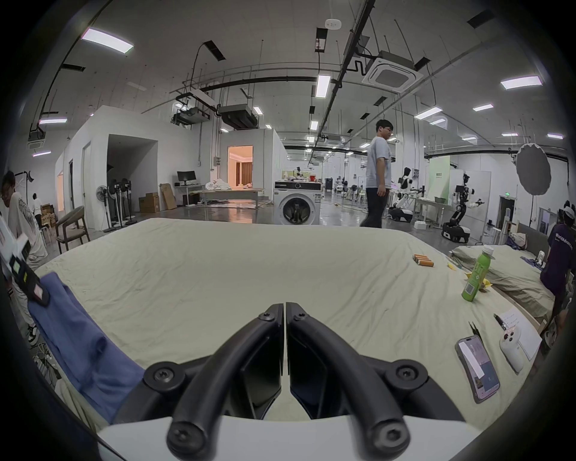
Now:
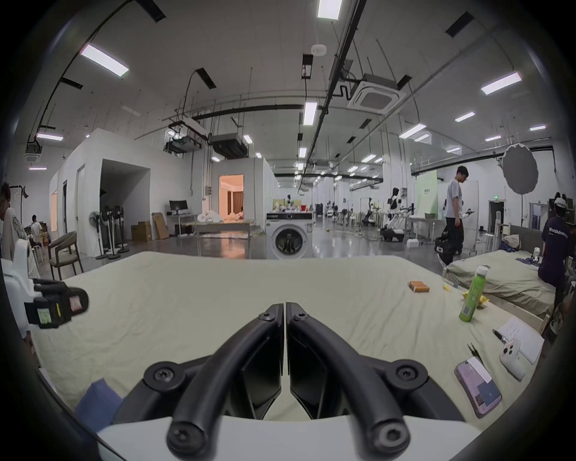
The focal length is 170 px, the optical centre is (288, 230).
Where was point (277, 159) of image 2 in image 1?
[287, 132]
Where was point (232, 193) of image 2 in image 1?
[241, 164]
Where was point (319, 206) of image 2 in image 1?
[329, 181]
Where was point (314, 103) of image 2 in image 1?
[327, 77]
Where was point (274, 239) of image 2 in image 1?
[282, 208]
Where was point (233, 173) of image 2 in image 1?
[242, 144]
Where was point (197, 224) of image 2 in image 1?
[205, 192]
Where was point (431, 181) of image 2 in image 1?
[444, 166]
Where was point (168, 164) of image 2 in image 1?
[176, 136]
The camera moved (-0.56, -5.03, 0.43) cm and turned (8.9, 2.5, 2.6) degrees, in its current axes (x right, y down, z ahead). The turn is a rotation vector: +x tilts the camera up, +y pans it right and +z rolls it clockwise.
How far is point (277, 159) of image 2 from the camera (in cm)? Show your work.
In image 1: (287, 132)
Lens distortion: too large to triangulate
Depth: about 883.1 cm
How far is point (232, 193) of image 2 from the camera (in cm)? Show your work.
In image 1: (241, 164)
Lens distortion: too large to triangulate
Depth: about 730.9 cm
